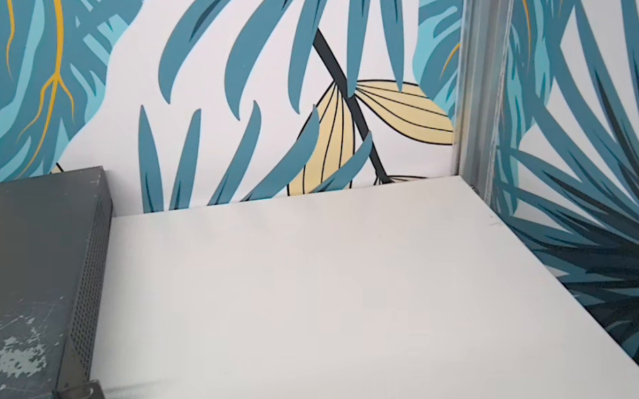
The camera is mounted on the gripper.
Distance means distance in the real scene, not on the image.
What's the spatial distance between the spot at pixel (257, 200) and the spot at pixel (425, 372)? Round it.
approx 0.29 m
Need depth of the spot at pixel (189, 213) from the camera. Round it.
I'd estimate 0.48 m.
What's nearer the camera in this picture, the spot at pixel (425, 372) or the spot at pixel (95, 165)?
Going with the spot at pixel (425, 372).
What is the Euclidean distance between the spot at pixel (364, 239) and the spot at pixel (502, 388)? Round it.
They're about 0.17 m apart.
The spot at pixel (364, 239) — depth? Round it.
It's 0.42 m away.
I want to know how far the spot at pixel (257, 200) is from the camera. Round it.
0.53 m or so.
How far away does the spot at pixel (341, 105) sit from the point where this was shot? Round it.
Around 0.50 m.
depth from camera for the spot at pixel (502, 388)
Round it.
Depth: 0.28 m.
